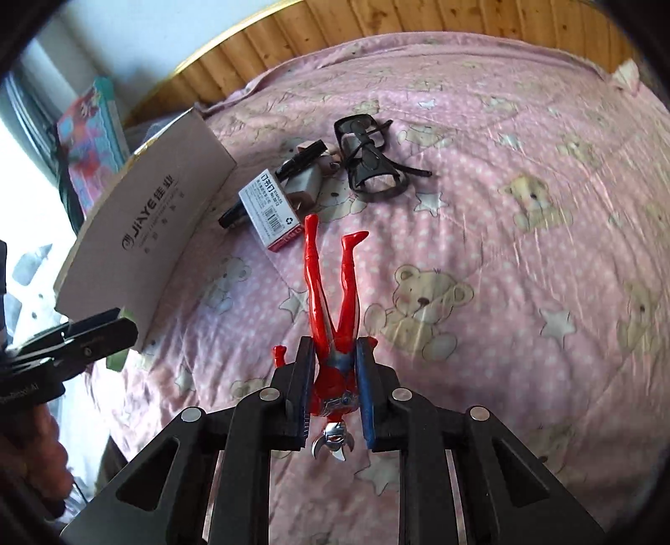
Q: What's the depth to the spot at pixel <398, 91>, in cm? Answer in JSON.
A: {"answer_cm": 29.5}
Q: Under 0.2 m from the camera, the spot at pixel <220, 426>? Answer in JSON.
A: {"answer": true}
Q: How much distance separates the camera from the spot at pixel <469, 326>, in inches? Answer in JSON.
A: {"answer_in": 5.1}
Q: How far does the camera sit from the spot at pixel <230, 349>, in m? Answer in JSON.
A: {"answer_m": 0.184}
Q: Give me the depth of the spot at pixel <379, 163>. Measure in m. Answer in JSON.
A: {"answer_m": 0.192}
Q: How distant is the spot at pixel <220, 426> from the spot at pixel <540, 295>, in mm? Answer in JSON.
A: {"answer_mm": 173}
